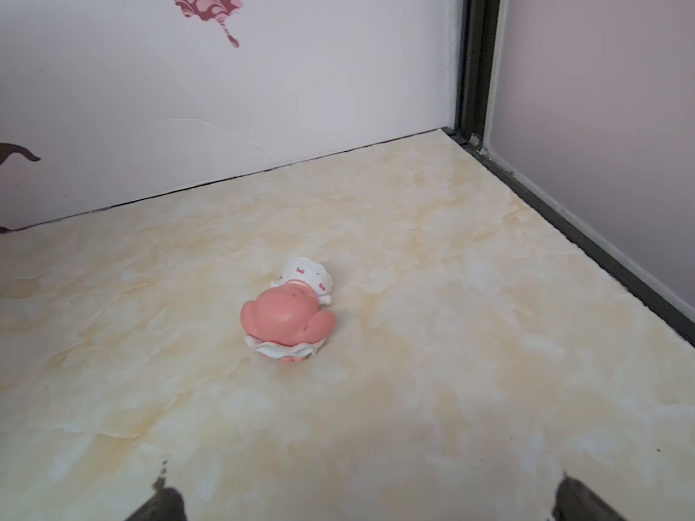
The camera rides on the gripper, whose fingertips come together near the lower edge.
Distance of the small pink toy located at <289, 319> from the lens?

9.0 inches.

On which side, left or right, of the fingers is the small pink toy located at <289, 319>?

Left.

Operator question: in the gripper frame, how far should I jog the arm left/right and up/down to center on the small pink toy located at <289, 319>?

2.0 inches to the left, then 1.1 inches down.

